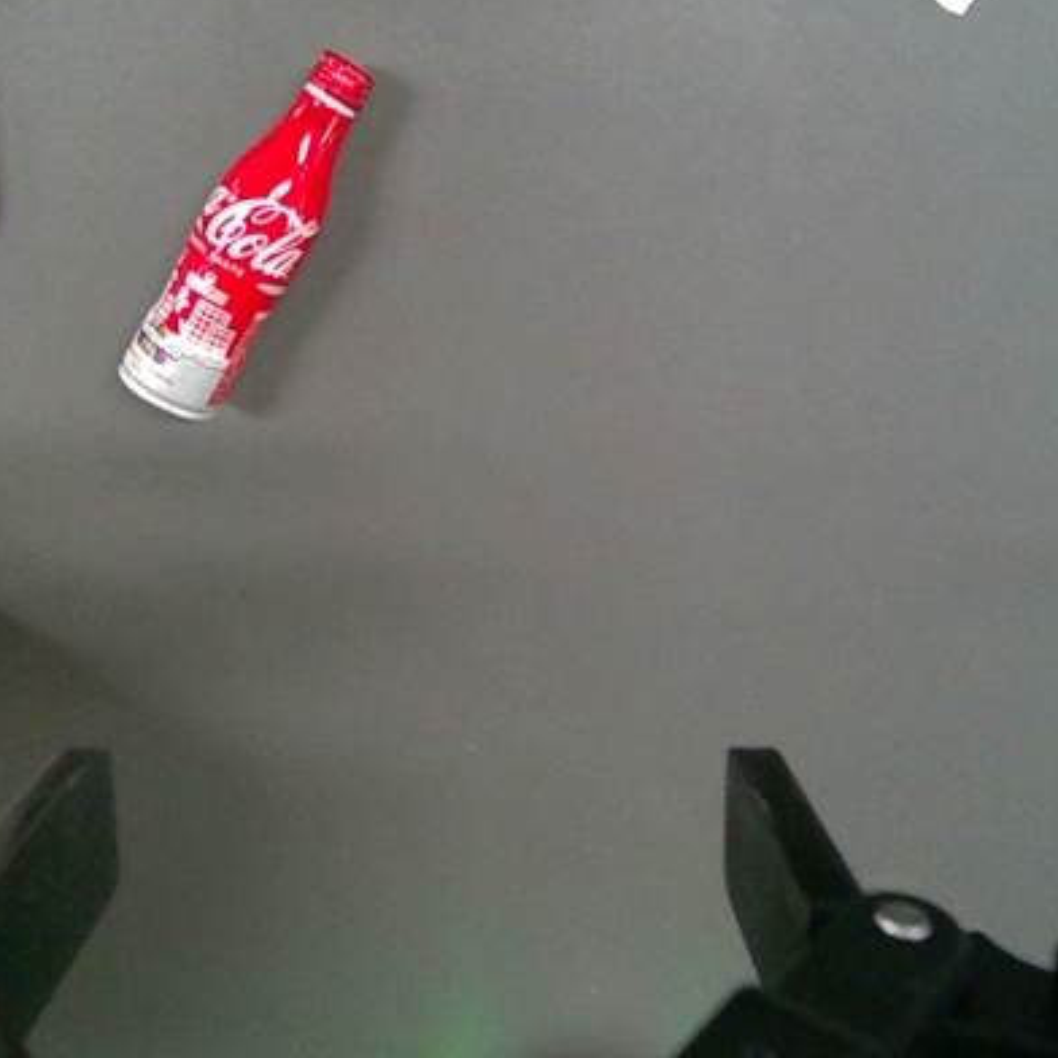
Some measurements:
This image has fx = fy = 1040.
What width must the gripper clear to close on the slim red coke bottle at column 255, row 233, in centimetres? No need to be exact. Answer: Roughly 5 centimetres.
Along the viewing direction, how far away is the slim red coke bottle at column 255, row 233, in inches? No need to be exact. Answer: Roughly 19 inches.
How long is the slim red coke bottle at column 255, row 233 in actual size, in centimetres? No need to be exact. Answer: Roughly 18 centimetres.
